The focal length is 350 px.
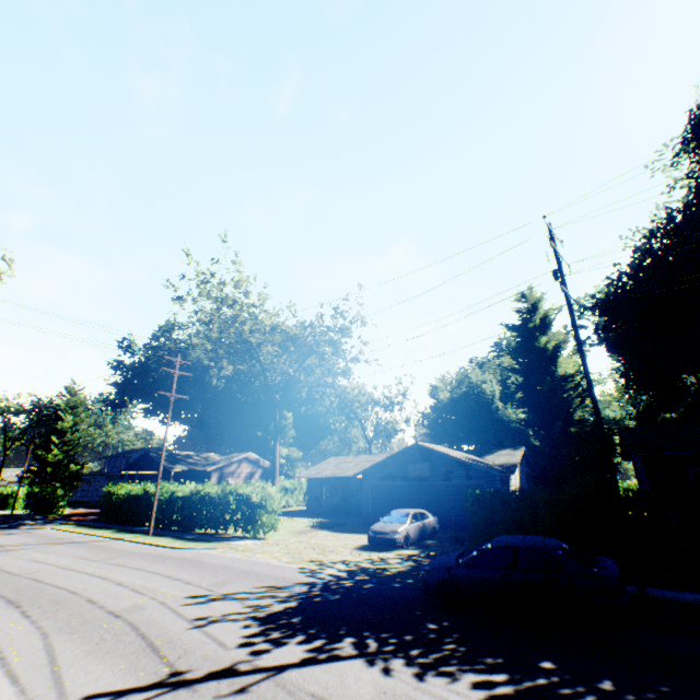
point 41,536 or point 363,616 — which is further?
point 41,536

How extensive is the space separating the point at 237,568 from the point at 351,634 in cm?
781

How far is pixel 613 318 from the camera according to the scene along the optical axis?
28.7m

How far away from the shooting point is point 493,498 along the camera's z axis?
1382 centimetres

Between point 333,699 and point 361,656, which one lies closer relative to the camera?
point 333,699

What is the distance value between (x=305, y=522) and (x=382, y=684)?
949 inches

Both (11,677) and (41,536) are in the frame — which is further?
(41,536)

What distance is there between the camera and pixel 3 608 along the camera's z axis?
31.9ft

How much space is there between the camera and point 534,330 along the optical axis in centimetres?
3922

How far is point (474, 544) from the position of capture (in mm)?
13773

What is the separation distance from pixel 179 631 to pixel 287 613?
8.33ft

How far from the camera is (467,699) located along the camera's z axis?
550cm

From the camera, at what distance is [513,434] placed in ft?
174

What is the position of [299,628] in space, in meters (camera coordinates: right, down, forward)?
(-1.19, 6.51, 8.18)

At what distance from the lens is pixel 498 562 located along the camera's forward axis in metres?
9.09

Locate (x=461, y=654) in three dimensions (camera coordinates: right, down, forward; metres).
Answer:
(2.18, 5.99, 6.88)

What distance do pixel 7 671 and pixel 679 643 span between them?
43.2 feet

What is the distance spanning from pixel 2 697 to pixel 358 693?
228 inches

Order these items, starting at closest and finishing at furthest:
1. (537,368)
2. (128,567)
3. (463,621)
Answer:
(463,621), (128,567), (537,368)

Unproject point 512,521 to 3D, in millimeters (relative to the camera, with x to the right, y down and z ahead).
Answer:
(6167, 6499, 13289)

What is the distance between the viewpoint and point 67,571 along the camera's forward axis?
13.8m

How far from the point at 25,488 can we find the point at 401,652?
5931 cm

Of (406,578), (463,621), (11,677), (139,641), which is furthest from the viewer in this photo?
(406,578)
